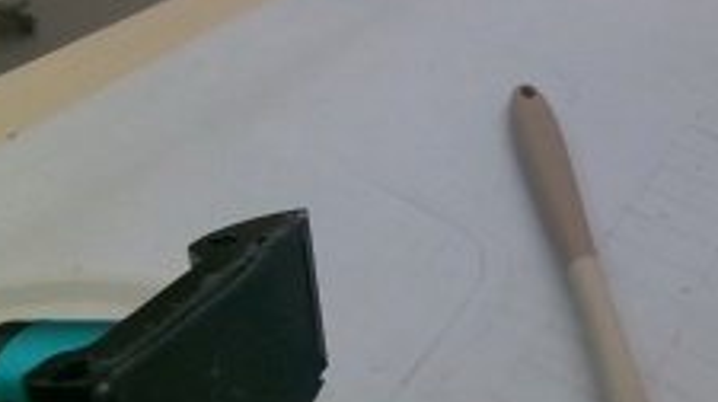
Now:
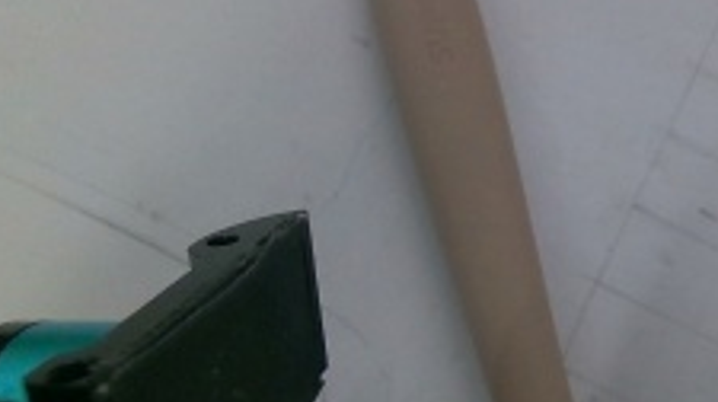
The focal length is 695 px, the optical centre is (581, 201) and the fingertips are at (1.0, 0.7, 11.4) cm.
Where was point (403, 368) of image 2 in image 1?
[518, 253]
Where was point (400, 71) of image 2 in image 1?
[525, 147]
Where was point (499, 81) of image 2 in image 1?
[567, 163]
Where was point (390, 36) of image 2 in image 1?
[522, 142]
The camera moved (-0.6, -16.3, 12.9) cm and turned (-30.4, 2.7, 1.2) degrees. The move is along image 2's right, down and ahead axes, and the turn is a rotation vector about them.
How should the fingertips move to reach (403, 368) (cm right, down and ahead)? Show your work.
In image 1: (518, 253)
Lens distortion: small
Without the rotation = (518, 253) rotated by (30.4, -2.7, -1.2) degrees = (472, -139)
Shift in y = -139 - 368 = -507 px
Pixels from centre = -139 - 201 = -340 px
Depth = (focal length * move down - pixels from centre * move ahead) / shift = (695 * (-16.3) - (-340) * 12.9) / (-507) = (-11328.5 - (-4386)) / (-507) = -6942.5 / (-507) = 13.7 cm
Right of the camera = (x - centre x) * depth / focal length = (403 - 581) * 13.7 / 695 = -3.5 cm
Down from the camera = (y - centre y) * depth / focal length = (368 - 201) * 13.7 / 695 = 3.3 cm
Offset = (right, down, depth) - fingertips = (-3.5, 3.3, 13.7) - (1.0, 0.7, 11.4) = (-4.5, 2.6, 2.3) cm
If I closed now, would that point be between the fingertips? no
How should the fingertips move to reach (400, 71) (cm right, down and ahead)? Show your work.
In image 1: (525, 147)
Lens distortion: small
Without the rotation = (525, 147) rotated by (30.4, -2.7, -1.2) degrees = (469, -283)
Shift in y = -283 - 71 = -354 px
Pixels from centre = -283 - 201 = -484 px
Depth = (focal length * move down - pixels from centre * move ahead) / shift = (695 * (-16.3) - (-484) * 12.9) / (-354) = (-11328.5 - (-6243.6)) / (-354) = -5084.9 / (-354) = 14.4 cm
Right of the camera = (x - centre x) * depth / focal length = (400 - 581) * 14.4 / 695 = -3.8 cm
Down from the camera = (y - centre y) * depth / focal length = (71 - 201) * 14.4 / 695 = -2.7 cm
Offset = (right, down, depth) - fingertips = (-3.8, -2.7, 14.4) - (1.0, 0.7, 11.4) = (-4.8, -3.4, 3.0) cm
If I closed now, would that point be between the fingertips? no
